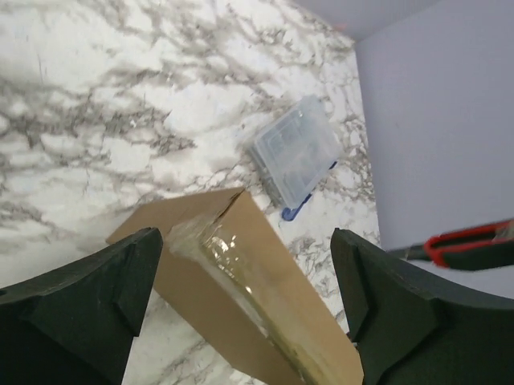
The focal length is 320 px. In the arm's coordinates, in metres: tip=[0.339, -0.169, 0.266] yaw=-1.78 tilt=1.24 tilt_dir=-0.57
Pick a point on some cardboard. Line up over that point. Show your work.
Cardboard: pixel (185, 285)
Where the gripper would land: (79, 251)
Offset right in the image ≈ 0.068 m
Offset up in the image ≈ -0.033 m
Image right, in the arm's axes = (cos(yaw), sin(yaw)) = (cos(-1.78), sin(-1.78)) = (-0.208, -0.978)
Image up, in the arm's axes = (-sin(yaw), cos(yaw)) = (0.978, -0.208)
Move = offset right × image right + offset up × image up = 0.068 × (-0.208, -0.978) + (-0.033) × (0.978, -0.208) = (-0.046, -0.060) m
Goal = tip + move = (0.339, -0.169) + (-0.046, -0.060) = (0.293, -0.229) m
Length of the move = √((-0.046)² + (-0.060)²) = 0.076 m
Lined up before the move (within 0.02 m)? 0.076 ≥ 0.02, so no
